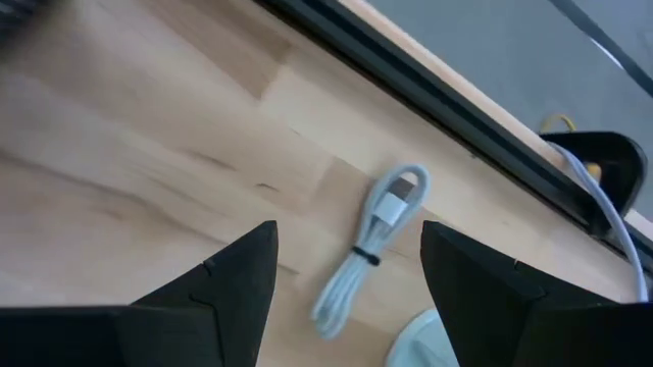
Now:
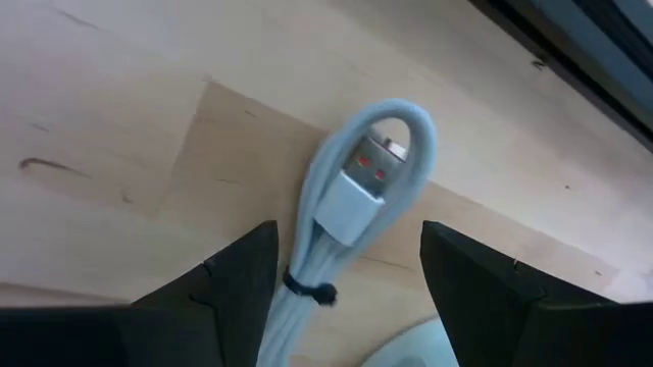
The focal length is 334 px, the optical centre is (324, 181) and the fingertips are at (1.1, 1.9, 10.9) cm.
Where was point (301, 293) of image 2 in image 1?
[362, 256]
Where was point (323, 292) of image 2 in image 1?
[374, 257]
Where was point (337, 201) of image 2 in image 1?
[386, 204]
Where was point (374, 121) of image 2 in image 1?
[400, 172]
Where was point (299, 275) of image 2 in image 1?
[363, 245]
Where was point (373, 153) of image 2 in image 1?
[399, 186]
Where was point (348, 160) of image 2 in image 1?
[390, 187]
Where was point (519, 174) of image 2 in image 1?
[474, 211]
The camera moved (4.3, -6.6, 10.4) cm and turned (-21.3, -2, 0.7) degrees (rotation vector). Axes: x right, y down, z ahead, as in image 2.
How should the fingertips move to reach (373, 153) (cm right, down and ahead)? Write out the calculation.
In image 1: (399, 186)
Lens distortion: small
Corrected for the turn = (399, 186) rotated by (21.3, 2, -0.7) degrees = (416, 55)
Shift in y = 55 - 153 = -98 px
Pixels from centre = 55 - 181 = -126 px
Depth = (focal length × move down - pixels from centre × move ahead) / shift = (334 × (-6.6) - (-126) × 10.4) / (-98) = (-2204.4 - (-1310.4)) / (-98) = -894 / (-98) = 9.1 cm
Right of the camera = (x - centre x) × depth / focal length = (373 - 324) × 9.1 / 334 = 1.3 cm
Down from the camera = (y - centre y) × depth / focal length = (153 - 181) × 9.1 / 334 = -0.8 cm
Offset = (right, down, depth) - fingertips = (1.3, -0.8, 9.1) - (1.1, 1.9, 10.9) = (0.2, -2.7, -1.8) cm
Between the fingers? no
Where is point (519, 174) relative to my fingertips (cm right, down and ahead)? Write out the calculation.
In image 1: (474, 211)
Lens distortion: small
Corrected for the turn = (474, 211) rotated by (21.3, 2, -0.7) degrees = (494, 82)
Shift in y = 82 - 174 = -92 px
Pixels from centre = 82 - 181 = -99 px
Depth = (focal length × move down - pixels from centre × move ahead) / shift = (334 × (-6.6) - (-99) × 10.4) / (-92) = (-2204.4 - (-1029.6)) / (-92) = -1174.8 / (-92) = 12.8 cm
Right of the camera = (x - centre x) × depth / focal length = (519 - 324) × 12.8 / 334 = 7.5 cm
Down from the camera = (y - centre y) × depth / focal length = (174 - 181) × 12.8 / 334 = -0.3 cm
Offset = (right, down, depth) - fingertips = (7.5, -0.3, 12.8) - (1.1, 1.9, 10.9) = (6.4, -2.2, 1.9) cm
Between the fingers? no
